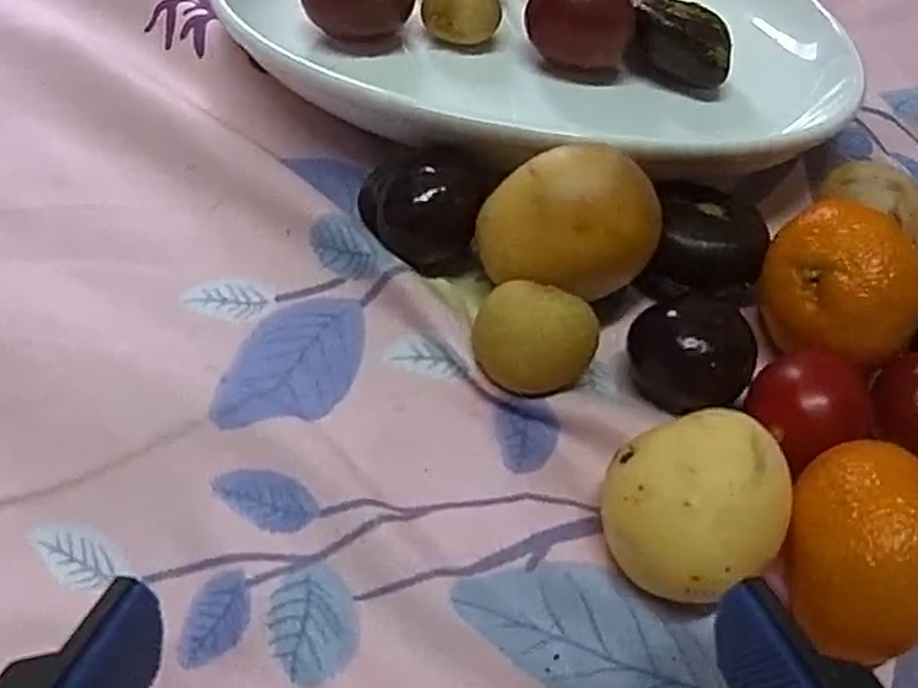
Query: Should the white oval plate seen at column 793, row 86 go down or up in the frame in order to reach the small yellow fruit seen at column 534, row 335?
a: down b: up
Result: a: down
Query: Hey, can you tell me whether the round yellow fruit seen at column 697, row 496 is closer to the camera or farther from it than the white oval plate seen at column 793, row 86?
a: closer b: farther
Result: a: closer
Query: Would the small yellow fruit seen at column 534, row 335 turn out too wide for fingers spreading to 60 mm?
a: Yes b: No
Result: b: No
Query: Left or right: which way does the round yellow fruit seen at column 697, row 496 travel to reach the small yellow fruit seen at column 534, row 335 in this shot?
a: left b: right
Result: a: left
